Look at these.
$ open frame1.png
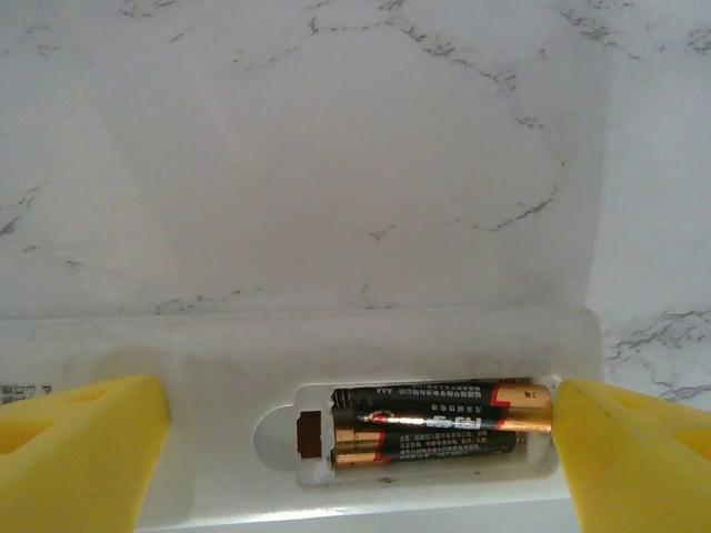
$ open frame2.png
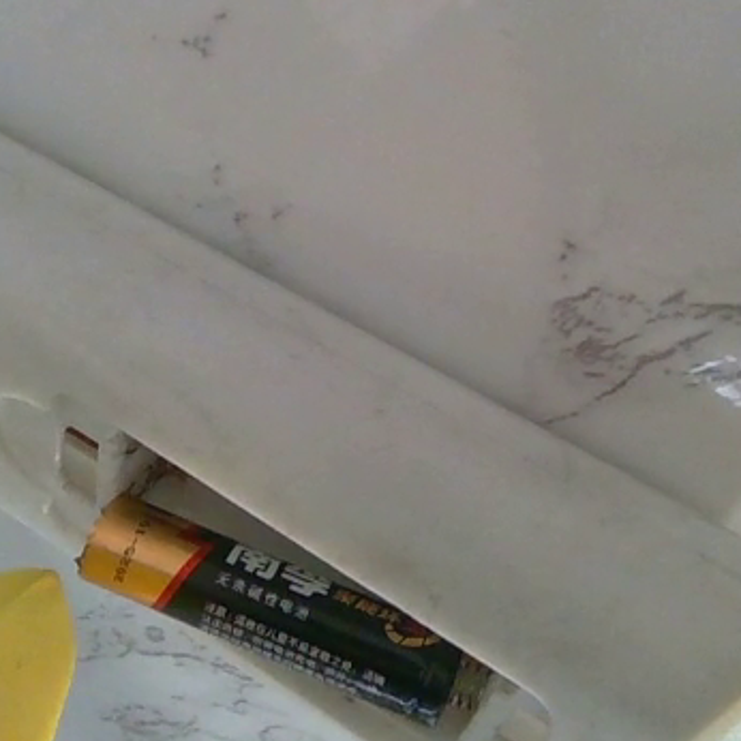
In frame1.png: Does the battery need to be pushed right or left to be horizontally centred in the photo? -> Left.
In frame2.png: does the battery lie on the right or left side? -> Left.
